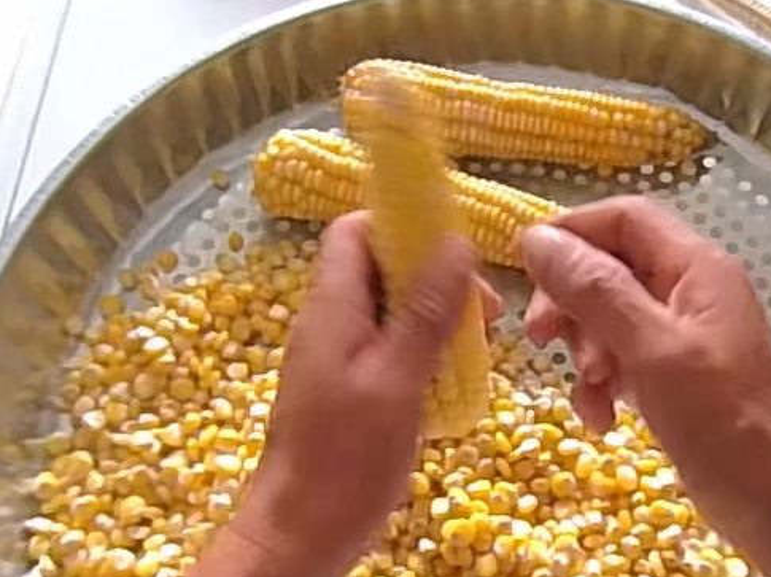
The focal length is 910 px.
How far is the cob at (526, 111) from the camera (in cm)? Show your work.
Opposite edges: (340, 95), (700, 156)
Real span ≈ 21.8 cm
Span in the image = √((700 - 340)² + (156 - 95)²) = 365 px
Distance from the camera = focal length · real span / span in the image = 910 · 21.8 / 365 = 54.4 cm
